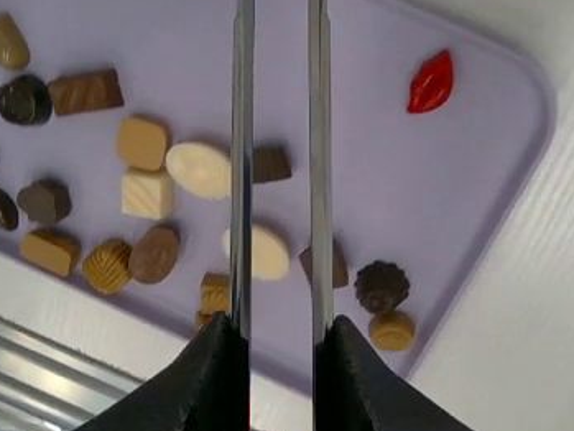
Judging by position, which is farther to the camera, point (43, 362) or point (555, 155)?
point (43, 362)

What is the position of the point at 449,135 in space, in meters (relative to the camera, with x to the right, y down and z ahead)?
(0.079, -0.039, 0.315)

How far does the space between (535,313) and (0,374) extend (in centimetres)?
34.9

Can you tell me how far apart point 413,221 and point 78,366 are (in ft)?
0.791

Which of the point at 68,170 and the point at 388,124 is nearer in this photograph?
the point at 388,124

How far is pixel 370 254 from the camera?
1.135 feet

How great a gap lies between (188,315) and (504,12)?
236 mm

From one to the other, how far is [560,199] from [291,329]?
0.162 meters

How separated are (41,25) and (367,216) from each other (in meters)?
0.198

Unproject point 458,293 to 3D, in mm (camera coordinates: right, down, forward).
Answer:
(89, 41, 332)

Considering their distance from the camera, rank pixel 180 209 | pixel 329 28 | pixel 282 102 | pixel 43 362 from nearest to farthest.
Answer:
pixel 329 28 → pixel 282 102 → pixel 180 209 → pixel 43 362

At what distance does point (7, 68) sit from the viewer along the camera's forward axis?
1.136ft

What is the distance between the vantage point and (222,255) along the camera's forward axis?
365 millimetres

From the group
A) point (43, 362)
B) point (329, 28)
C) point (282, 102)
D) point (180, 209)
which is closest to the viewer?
point (329, 28)

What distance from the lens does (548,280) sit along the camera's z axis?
33.2 centimetres

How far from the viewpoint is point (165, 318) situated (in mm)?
385

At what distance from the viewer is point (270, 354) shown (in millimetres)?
383

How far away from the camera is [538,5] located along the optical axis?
289 mm

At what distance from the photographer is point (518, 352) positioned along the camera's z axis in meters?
0.349

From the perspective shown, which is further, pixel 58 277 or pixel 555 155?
pixel 58 277

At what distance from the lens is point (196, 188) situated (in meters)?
0.338

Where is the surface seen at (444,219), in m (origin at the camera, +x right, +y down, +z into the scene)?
(0.081, 0.002, 0.330)

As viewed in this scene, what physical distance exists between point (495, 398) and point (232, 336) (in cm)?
28.0
